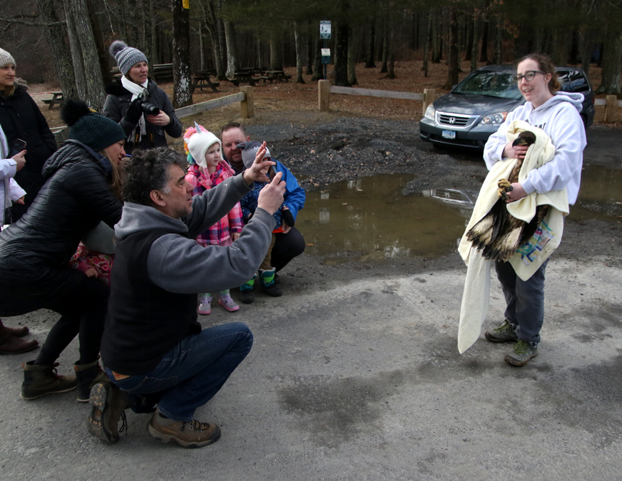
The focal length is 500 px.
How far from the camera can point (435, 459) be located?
102 inches

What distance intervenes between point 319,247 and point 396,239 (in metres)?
0.96

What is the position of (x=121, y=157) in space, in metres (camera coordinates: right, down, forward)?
(-1.20, -0.53, 3.16)

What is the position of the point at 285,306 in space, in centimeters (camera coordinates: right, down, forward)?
(-22, 57, 431)

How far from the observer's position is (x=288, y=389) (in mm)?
3176

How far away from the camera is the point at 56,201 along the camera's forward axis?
2.81 metres

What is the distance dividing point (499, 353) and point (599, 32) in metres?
27.5

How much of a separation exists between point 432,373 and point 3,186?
11.1 feet

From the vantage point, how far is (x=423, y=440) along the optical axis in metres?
2.73

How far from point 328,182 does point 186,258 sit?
6.36 metres

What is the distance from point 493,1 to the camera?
1961 cm

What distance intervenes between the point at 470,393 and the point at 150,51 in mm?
24938

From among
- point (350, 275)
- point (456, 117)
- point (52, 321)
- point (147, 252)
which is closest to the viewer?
point (147, 252)

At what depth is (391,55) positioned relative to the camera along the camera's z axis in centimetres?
2942

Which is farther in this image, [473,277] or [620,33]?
[620,33]

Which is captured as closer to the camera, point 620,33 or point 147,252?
point 147,252

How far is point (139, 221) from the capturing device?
89.4 inches

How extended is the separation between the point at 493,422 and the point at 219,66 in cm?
2657

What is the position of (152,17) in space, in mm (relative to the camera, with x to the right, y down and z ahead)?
(-6996, -9841, 22000)

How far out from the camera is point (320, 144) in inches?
404

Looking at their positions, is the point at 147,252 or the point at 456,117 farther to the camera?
the point at 456,117

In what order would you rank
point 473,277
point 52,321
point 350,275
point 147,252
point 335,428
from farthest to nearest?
1. point 350,275
2. point 52,321
3. point 473,277
4. point 335,428
5. point 147,252

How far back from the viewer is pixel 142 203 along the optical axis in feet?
7.72
